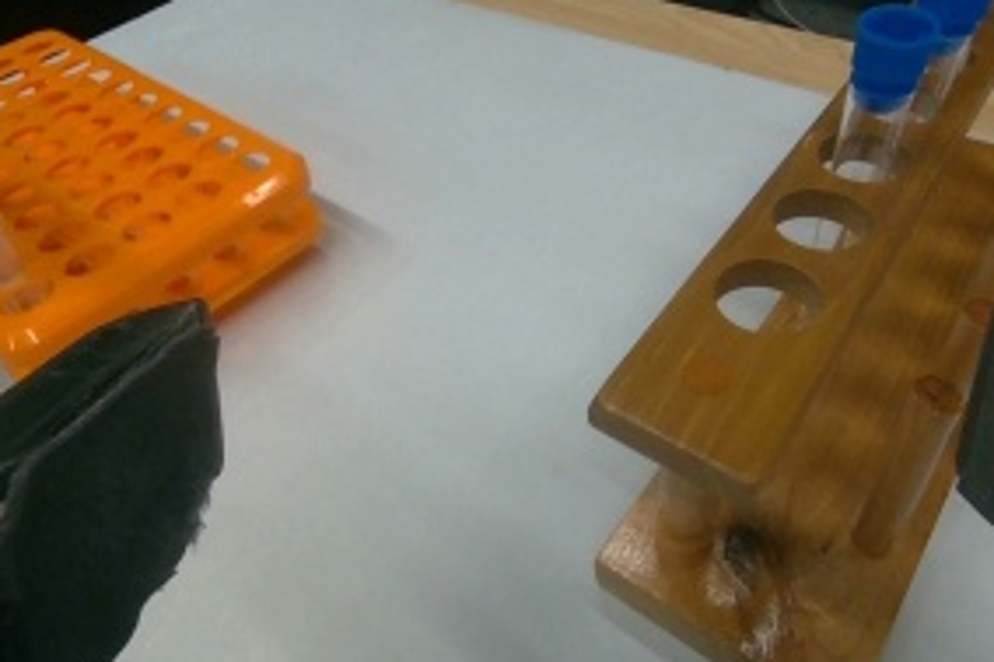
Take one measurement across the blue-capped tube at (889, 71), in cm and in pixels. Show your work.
Physical size ≈ 4.4 cm
Edges: (865, 181), (904, 3)
Size in the image = √((904 - 865)² + (181 - 3)²) = 182 px
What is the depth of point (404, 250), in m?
0.32
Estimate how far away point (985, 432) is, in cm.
7.9
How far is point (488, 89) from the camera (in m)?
0.41
